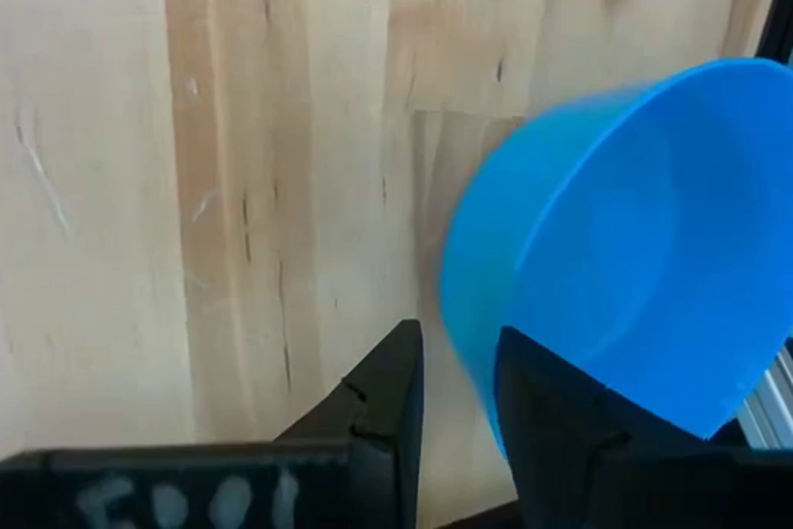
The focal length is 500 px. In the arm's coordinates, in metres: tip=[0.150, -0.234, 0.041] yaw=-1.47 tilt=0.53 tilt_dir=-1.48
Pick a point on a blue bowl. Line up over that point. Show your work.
Blue bowl: pixel (644, 217)
Going straight down, the gripper lands at: (392, 290)
Offset right in the image ≈ 0.088 m
Offset up in the image ≈ 0.011 m
Image right, in the arm's axes = (cos(yaw), sin(yaw)) = (cos(-1.47), sin(-1.47)) = (0.101, -0.995)
Image up, in the arm's axes = (-sin(yaw), cos(yaw)) = (0.995, 0.101)
Move = offset right × image right + offset up × image up = 0.088 × (0.101, -0.995) + 0.011 × (0.995, 0.101) = (0.020, -0.086) m
Target = tip + move = (0.150, -0.234) + (0.020, -0.086) = (0.170, -0.320) m
Distance to move = √(0.020² + (-0.086)²) = 0.088 m
Lined up before moving (within 0.02 m)? 0.088 ≥ 0.02, so no
